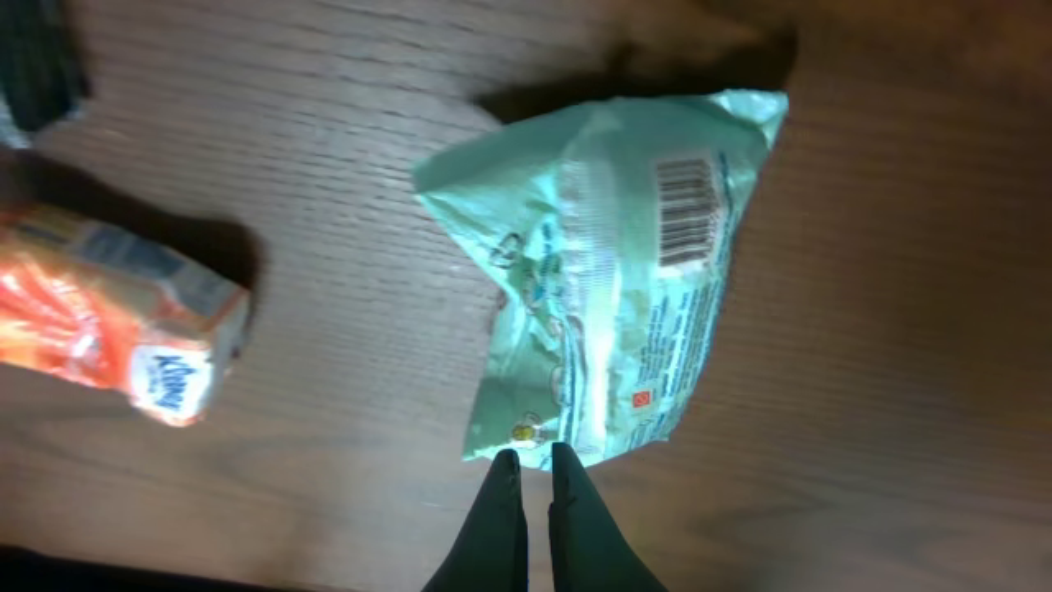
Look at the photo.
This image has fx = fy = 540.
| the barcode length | 2.2 cm. |
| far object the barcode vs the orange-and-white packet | The orange-and-white packet. |
